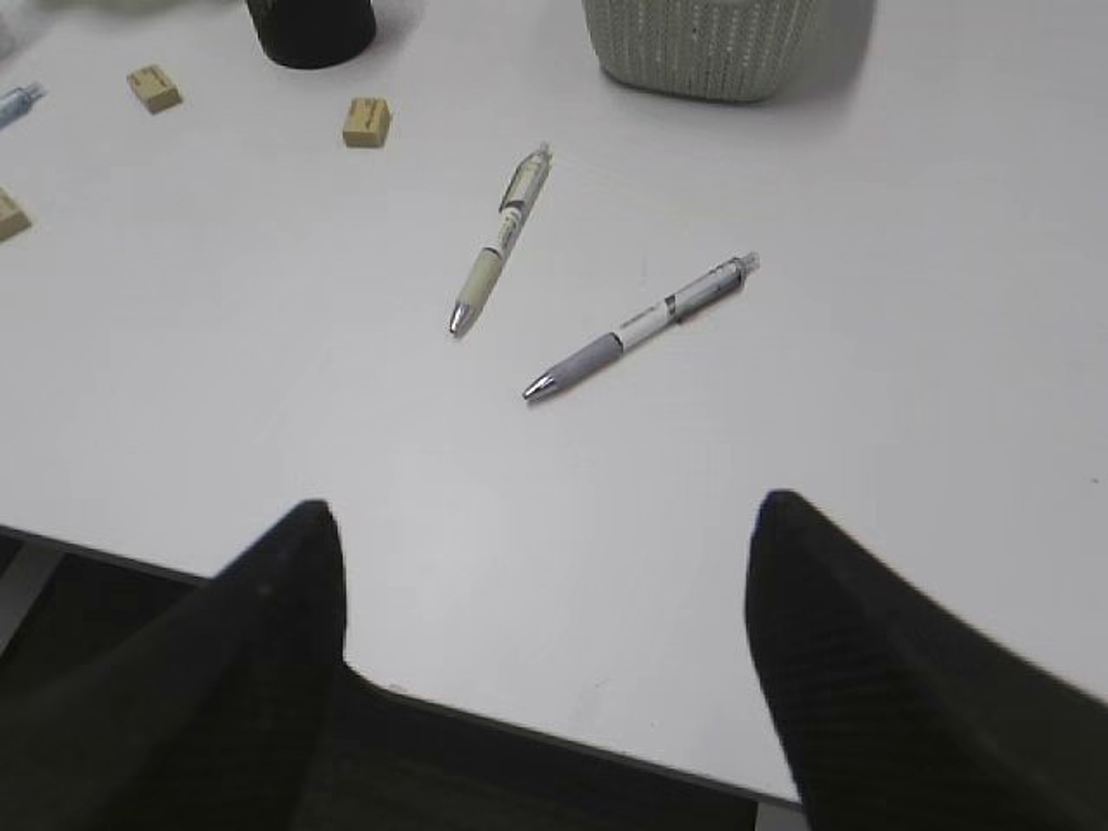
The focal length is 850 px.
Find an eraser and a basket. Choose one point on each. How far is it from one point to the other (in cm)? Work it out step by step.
Eraser: at (367, 120), depth ≈ 49.7 cm
Basket: at (721, 51), depth ≈ 47.4 cm
Gap in the image plane ≈ 20.4 cm
Depth gap = 49.7 - 47.4 = 2.3 cm
Total distance = √(gap in the image plane² + depth gap²) = √(20.4² + 2.3²) = 20.5 cm
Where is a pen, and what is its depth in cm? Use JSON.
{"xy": [724, 277], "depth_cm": 42.1}
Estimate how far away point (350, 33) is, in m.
0.546
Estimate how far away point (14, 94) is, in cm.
53.0
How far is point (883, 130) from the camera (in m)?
0.491
